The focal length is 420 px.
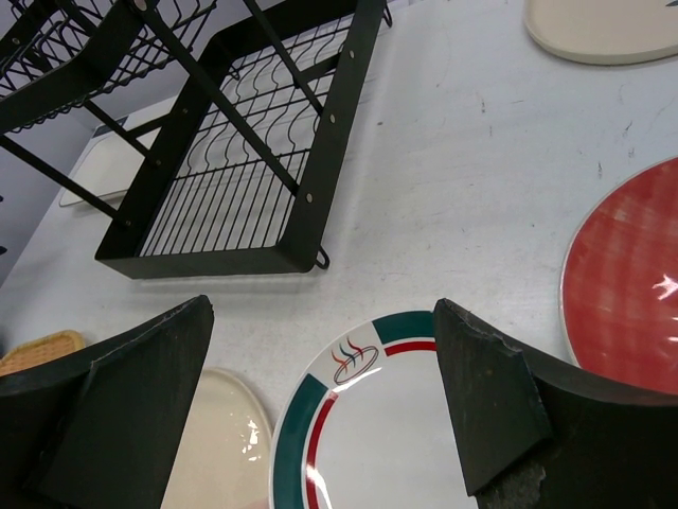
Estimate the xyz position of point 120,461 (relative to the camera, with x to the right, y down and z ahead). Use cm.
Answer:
(-4.7, 4.3, 8.8)

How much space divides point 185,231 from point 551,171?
1.364 feet

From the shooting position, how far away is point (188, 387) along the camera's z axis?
0.126 m

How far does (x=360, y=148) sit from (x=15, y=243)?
748mm

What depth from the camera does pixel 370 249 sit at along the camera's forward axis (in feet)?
1.257

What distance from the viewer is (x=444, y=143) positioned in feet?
1.323

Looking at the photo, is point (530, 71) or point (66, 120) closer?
point (530, 71)

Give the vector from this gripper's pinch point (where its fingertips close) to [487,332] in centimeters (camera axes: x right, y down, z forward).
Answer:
(4.5, 0.2, -4.1)

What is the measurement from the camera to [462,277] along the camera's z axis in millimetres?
326

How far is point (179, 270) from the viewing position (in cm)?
44.8

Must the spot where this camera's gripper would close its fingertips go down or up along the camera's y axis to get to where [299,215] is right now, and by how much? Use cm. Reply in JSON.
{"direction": "up", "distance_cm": 5.5}

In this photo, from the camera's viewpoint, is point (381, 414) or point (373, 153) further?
point (373, 153)

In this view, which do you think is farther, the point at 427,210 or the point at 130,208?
the point at 130,208

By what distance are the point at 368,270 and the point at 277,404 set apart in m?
0.138

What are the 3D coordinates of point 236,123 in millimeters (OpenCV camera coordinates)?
(-77, -102, 308)

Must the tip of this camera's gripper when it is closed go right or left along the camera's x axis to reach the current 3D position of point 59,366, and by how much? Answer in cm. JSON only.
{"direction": "left", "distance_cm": 5.0}

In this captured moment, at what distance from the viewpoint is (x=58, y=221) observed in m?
0.755

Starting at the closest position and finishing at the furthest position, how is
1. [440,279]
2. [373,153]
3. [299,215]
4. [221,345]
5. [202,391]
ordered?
[440,279] → [299,215] → [202,391] → [221,345] → [373,153]

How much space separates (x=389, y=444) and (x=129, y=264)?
1.138ft

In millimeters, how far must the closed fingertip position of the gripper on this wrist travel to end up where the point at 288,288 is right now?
261

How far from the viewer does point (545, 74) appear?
38.6cm

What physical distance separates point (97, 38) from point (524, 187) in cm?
31.1

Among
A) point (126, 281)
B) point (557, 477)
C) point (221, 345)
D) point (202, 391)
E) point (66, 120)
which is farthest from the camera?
point (66, 120)

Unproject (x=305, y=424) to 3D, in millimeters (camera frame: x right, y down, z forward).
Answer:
(-25, 123, 311)

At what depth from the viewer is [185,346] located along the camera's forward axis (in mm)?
124

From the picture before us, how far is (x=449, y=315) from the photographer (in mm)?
132

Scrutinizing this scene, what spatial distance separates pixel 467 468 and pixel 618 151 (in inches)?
12.02
